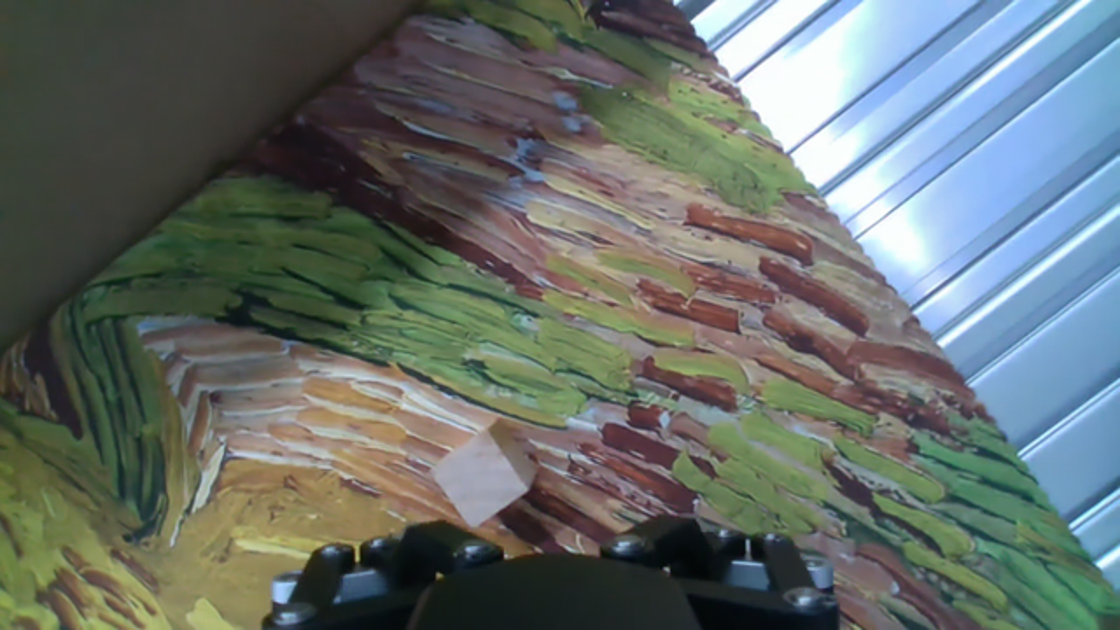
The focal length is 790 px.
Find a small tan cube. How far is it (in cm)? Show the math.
Position in the image: (487, 471)
Edges: (450, 500), (522, 448)
Apparent span = sqrt((522 - 450)**2 + (500 - 448)**2) = 89 px
Physical span ~ 3.9 cm
Distance from the camera = focal length * physical span / apparent span = 790 * 3.9 / 89 = 34.6 cm
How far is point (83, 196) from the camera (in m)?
0.33
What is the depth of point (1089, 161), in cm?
33.9
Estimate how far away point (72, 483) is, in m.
0.37
